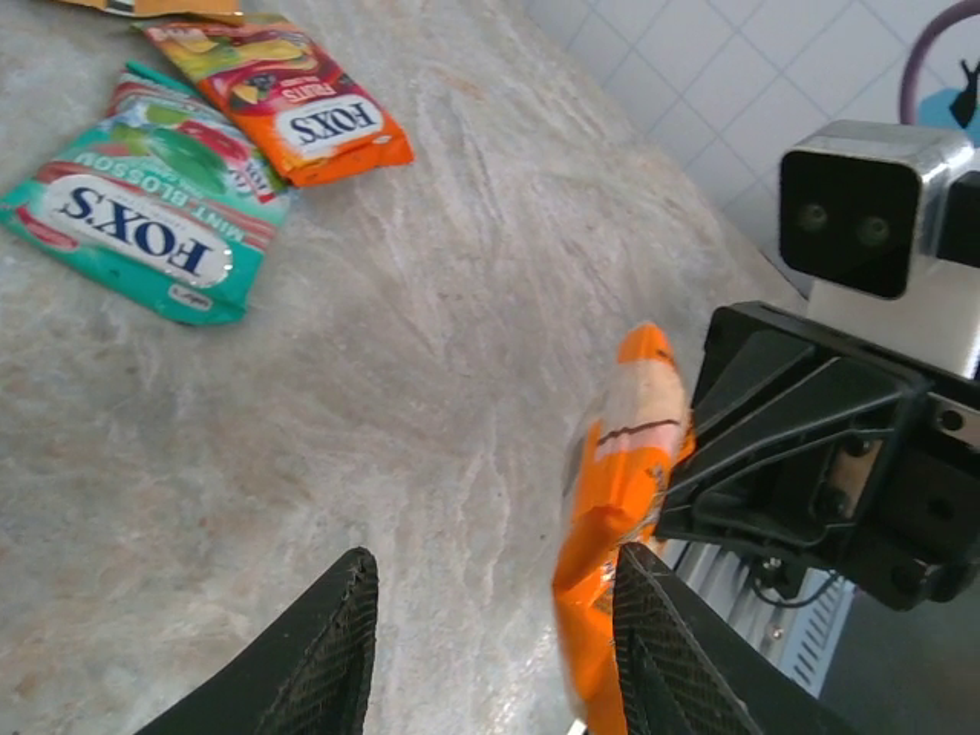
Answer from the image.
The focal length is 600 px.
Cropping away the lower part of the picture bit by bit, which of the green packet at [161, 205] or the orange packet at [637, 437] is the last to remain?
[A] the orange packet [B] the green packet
B

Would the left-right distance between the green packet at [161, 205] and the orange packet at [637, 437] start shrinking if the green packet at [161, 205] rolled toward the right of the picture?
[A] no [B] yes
B

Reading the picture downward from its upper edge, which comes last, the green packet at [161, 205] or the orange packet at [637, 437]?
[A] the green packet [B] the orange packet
B

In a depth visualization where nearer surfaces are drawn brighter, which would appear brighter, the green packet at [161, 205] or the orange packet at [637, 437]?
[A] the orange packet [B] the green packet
A

